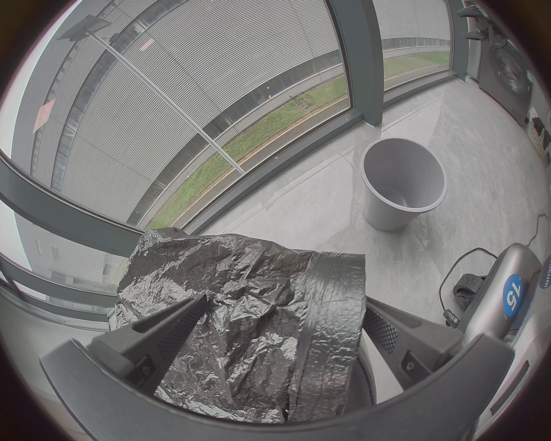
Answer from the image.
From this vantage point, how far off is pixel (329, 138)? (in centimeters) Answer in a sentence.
The camera sees pixel (329, 138) at a depth of 66.5 cm.
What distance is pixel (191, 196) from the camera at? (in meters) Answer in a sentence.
Pixel (191, 196) sits 0.701 m from the camera.
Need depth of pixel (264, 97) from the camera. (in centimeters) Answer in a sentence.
The depth of pixel (264, 97) is 46.6 cm.
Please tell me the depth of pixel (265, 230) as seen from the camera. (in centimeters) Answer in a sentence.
Pixel (265, 230) appears at a camera distance of 65.5 cm.
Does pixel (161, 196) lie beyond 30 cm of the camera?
Yep
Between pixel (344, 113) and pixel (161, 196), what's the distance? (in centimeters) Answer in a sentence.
Pixel (161, 196) lies at a distance from pixel (344, 113) of about 102.9 cm.
